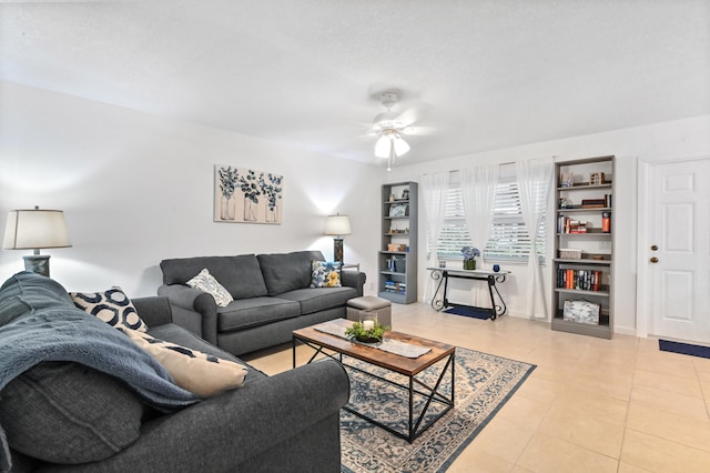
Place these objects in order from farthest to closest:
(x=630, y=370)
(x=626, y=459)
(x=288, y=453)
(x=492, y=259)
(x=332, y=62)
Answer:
(x=492, y=259) > (x=630, y=370) > (x=332, y=62) > (x=626, y=459) > (x=288, y=453)

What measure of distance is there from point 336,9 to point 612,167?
12.0ft

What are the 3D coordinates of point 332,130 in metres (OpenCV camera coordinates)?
(-0.27, -1.25, 4.00)

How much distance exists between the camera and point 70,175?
3012 mm

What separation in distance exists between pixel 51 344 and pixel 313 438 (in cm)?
89

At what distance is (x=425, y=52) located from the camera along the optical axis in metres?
2.27

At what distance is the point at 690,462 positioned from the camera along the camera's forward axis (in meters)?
1.77

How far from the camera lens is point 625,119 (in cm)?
361

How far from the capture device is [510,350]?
343 cm

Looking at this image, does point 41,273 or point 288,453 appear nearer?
point 288,453

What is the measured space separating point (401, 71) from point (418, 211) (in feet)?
11.5

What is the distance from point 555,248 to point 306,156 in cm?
354

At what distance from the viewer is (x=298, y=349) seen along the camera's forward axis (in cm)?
342

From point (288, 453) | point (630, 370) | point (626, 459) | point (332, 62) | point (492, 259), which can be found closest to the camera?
point (288, 453)

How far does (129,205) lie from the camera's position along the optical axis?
11.0 ft

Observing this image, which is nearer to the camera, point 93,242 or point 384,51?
point 384,51

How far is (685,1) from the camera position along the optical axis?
1801 mm

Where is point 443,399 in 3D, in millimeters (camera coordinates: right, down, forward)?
(599, 1104, 2297)

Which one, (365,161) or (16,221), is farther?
(365,161)

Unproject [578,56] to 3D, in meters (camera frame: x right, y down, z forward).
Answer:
(1.53, -1.23, 2.32)

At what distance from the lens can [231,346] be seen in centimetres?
296

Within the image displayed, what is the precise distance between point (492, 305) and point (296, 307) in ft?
9.39

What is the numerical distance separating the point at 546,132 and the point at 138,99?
4.39 meters
